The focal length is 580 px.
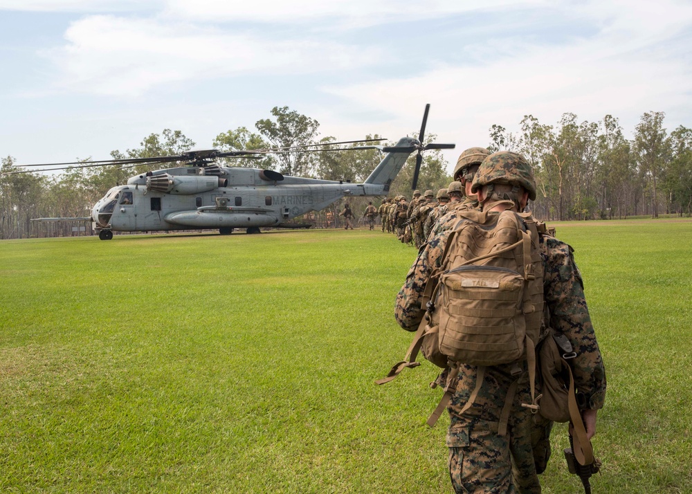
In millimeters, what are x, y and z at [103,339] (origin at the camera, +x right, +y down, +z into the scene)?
(-2756, 1050, 6586)

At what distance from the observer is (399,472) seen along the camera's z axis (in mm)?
3389

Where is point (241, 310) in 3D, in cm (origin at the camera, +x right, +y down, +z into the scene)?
(-148, 89, 816)

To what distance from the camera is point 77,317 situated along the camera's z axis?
789cm

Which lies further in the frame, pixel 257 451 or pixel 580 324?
pixel 257 451

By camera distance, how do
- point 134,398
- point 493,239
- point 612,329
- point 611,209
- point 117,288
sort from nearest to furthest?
point 493,239 → point 134,398 → point 612,329 → point 117,288 → point 611,209

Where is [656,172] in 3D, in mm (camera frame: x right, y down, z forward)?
(41763, -10010, 78000)

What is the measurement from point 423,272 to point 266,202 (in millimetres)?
28294

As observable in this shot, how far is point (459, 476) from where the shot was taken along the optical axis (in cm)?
237

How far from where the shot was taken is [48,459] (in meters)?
3.62

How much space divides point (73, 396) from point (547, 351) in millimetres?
3948

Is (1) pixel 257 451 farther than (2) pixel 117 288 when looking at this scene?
No

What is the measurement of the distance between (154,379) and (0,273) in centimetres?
1049

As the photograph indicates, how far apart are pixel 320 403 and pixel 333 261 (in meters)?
9.77

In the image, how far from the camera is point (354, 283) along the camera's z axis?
10.3 metres

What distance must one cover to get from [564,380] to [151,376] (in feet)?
12.7

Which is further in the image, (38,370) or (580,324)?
(38,370)

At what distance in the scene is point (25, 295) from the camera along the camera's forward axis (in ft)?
32.4

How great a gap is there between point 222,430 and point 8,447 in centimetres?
136

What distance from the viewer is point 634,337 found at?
19.8 feet

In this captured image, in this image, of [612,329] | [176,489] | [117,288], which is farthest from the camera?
[117,288]

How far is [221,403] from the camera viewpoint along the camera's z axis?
4.53 meters

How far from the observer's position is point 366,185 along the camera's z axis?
33406mm
